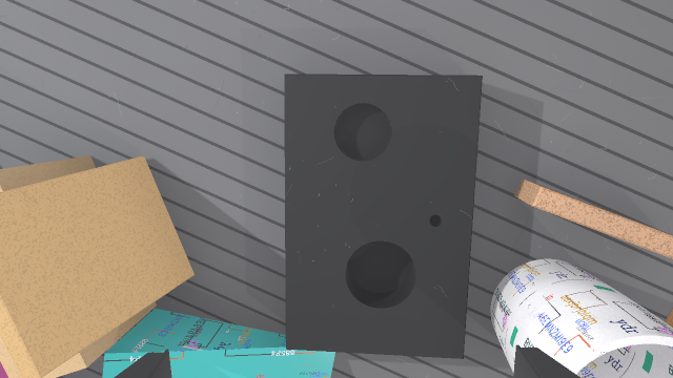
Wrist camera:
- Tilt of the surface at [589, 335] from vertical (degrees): 0
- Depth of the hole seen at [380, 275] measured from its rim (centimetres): 1.9
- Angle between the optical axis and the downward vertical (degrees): 11
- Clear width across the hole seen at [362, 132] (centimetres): 2.7
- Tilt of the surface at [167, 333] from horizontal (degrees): 90
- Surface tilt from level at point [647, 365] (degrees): 88
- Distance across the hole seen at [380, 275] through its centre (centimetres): 3.4
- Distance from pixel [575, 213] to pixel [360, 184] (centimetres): 9.7
